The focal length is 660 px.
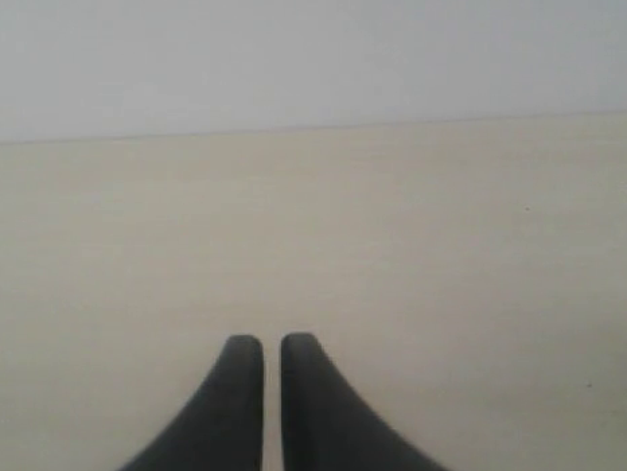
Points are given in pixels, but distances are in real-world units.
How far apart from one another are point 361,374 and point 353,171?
10.23 inches

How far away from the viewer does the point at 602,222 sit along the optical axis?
507 mm

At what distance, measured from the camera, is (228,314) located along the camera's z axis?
1.408 ft

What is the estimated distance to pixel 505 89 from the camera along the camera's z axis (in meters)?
0.66

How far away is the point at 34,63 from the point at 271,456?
2.023ft

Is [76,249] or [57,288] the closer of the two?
[57,288]

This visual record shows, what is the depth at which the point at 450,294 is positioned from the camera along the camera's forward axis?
0.44 meters

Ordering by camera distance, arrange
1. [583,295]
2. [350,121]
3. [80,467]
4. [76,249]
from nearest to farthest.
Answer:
[80,467]
[583,295]
[76,249]
[350,121]

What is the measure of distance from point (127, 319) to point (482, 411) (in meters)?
0.23

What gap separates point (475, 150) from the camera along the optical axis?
2.058ft

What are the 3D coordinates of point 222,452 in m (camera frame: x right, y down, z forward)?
(-0.010, 0.025, 0.075)

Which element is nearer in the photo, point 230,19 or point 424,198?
point 424,198

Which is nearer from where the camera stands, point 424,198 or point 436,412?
point 436,412

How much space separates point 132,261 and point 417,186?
246 mm

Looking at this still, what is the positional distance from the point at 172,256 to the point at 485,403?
246mm

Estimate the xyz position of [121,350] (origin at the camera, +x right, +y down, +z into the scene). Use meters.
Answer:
(-0.118, 0.071, 0.403)

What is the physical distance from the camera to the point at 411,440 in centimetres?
33.8

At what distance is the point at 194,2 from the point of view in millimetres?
601

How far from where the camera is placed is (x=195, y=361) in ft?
1.29

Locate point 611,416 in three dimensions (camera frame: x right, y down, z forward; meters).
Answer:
(0.150, 0.091, 0.349)

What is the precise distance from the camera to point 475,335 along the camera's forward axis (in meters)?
0.41

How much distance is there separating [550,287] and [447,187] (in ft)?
0.49

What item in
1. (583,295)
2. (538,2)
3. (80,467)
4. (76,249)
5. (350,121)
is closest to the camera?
(80,467)
